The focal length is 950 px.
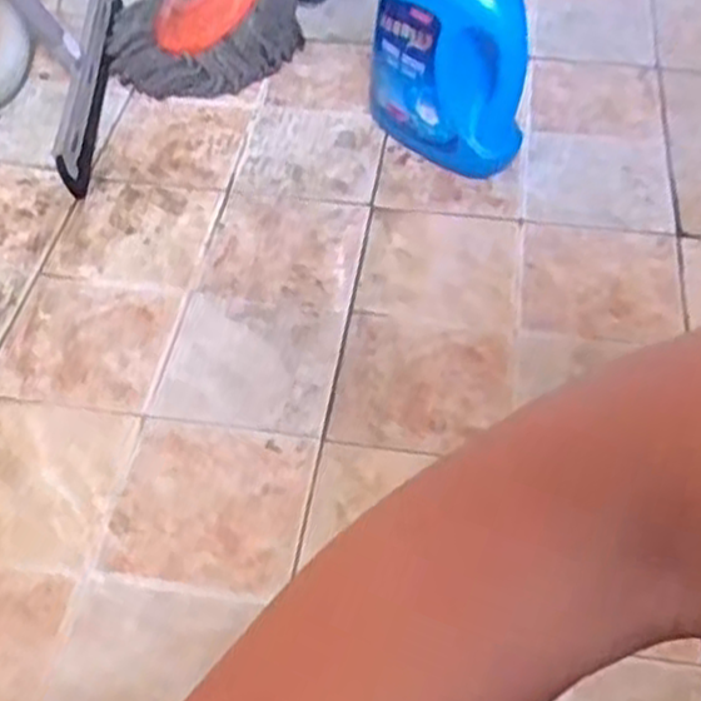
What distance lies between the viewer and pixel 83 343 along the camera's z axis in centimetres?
82.9

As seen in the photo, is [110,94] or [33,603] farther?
[110,94]

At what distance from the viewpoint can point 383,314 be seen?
864 mm

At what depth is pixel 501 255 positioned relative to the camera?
913mm

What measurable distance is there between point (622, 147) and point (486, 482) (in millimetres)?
833

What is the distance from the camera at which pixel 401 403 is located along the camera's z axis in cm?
78.8

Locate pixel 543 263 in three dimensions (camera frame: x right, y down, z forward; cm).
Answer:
(18.2, -8.1, 90.9)

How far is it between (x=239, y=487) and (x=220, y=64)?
0.539 meters

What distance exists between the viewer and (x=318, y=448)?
0.757 meters

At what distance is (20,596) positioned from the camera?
664mm

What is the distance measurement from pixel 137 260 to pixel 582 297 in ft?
1.365

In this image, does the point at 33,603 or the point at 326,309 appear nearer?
the point at 33,603

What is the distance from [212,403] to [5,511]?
18.1 cm

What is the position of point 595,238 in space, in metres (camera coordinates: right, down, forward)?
(0.236, -0.107, 0.931)

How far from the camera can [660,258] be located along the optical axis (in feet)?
3.001

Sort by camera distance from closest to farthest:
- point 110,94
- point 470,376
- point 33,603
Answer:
point 33,603 < point 470,376 < point 110,94

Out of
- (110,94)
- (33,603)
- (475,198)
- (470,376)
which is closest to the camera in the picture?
(33,603)

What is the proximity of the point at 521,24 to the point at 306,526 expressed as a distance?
490 millimetres

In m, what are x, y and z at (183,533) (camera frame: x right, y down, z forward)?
(-0.126, 0.138, 0.704)

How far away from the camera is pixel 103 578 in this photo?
2.212 ft

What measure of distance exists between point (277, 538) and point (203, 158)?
47.0 centimetres

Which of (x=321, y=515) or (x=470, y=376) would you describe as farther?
(x=470, y=376)

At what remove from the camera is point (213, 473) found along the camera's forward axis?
0.738 metres
